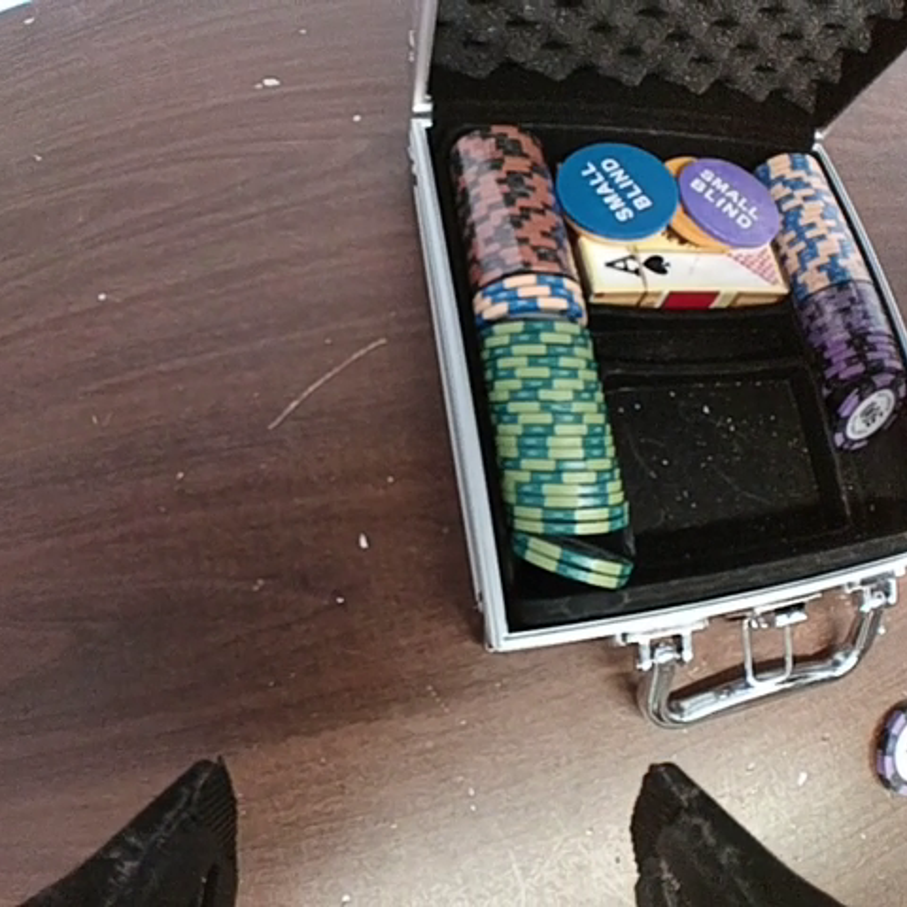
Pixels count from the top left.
Relative to my fingers, the blue button is on my right.
The scene depth at the case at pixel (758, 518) is 0.223 metres.
Measured left/right from the fingertips, the case sits 0.126 metres right.
To aim directly at the blue button, the end effector must shift, in its own camera frame, up.
For alignment with the metal handle, the direction of travel is right.
